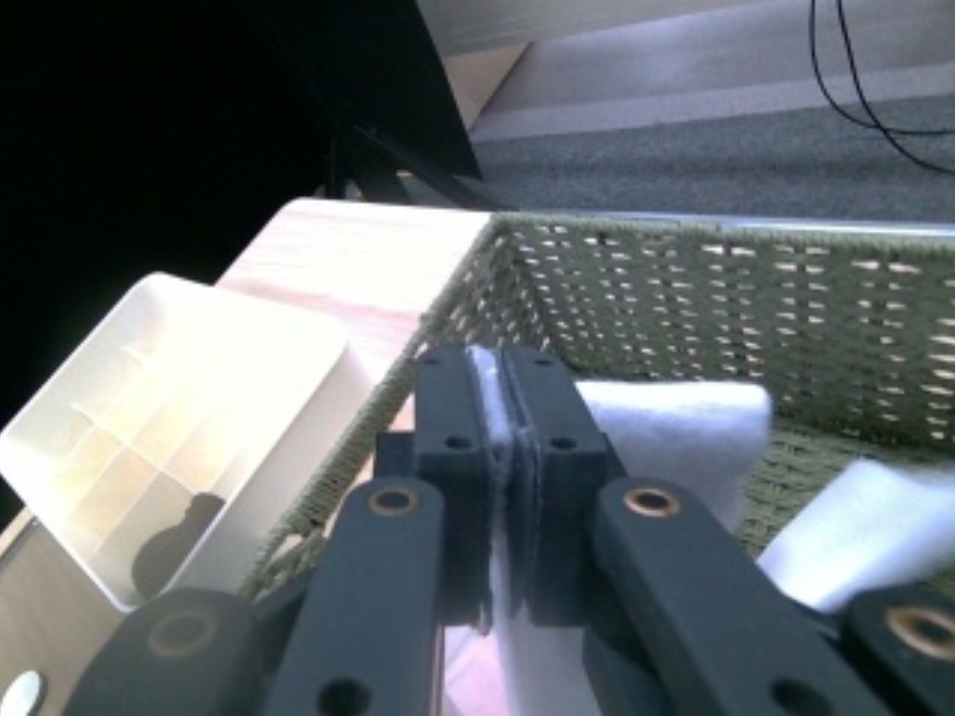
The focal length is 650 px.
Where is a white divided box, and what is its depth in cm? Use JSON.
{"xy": [204, 395], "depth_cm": 48.5}
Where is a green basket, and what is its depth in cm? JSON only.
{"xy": [890, 329], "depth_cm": 23.6}
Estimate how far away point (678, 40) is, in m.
1.714
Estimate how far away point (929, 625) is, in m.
0.055
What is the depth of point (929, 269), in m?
0.209
